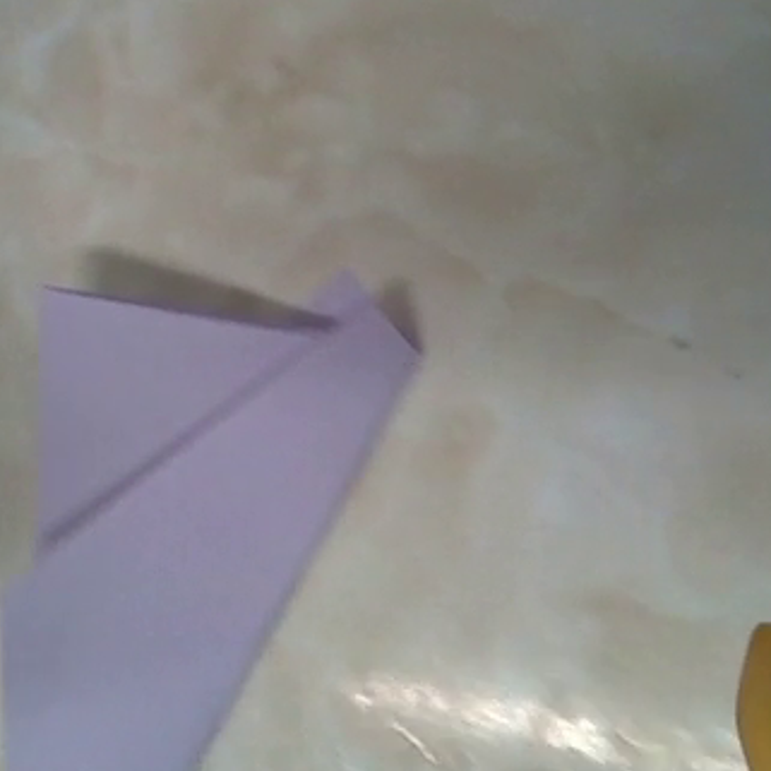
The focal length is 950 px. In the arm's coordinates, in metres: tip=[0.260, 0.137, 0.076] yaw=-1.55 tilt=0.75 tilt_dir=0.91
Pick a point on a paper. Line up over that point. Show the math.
Paper: pixel (210, 443)
Where the gripper would land: (594, 539)
Offset right in the image ≈ -0.075 m
Offset up in the image ≈ 0.010 m
Image right, in the arm's axes = (cos(yaw), sin(yaw)) = (cos(-1.55), sin(-1.55)) = (0.021, -1.000)
Image up, in the arm's axes = (-sin(yaw), cos(yaw)) = (1.000, 0.021)
Move = offset right · image right + offset up · image up = -0.075 · (0.021, -1.000) + 0.010 · (1.000, 0.021) = (0.008, 0.075) m
Target = tip + move = (0.260, 0.137) + (0.008, 0.075) = (0.268, 0.212) m
Length of the move = √(0.008² + 0.075²) = 0.075 m
Already lined up (within 0.02 m)? 0.075 ≥ 0.02, so no
